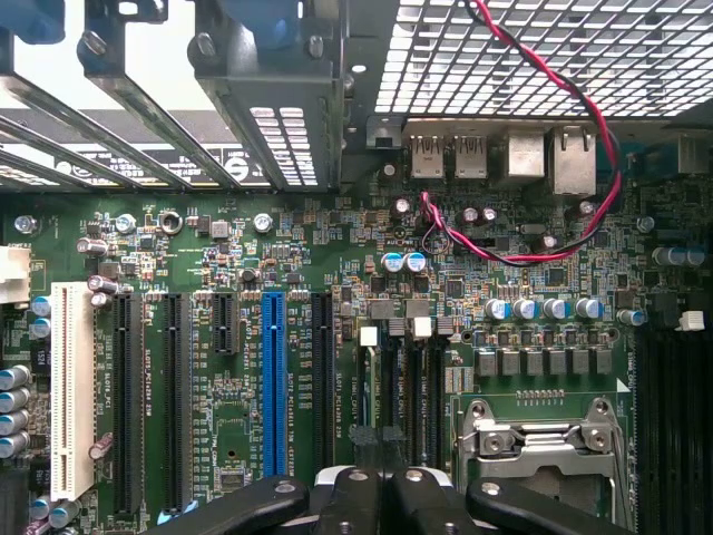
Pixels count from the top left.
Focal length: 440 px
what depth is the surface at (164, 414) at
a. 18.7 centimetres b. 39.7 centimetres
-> a
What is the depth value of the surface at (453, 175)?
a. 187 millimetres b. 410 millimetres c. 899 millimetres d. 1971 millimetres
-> a
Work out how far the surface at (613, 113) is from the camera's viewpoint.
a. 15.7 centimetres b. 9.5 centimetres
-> a
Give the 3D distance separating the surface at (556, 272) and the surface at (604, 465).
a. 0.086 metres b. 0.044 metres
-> a
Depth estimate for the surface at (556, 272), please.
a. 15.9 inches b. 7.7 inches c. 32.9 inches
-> b
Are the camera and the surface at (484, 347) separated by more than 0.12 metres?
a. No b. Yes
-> b
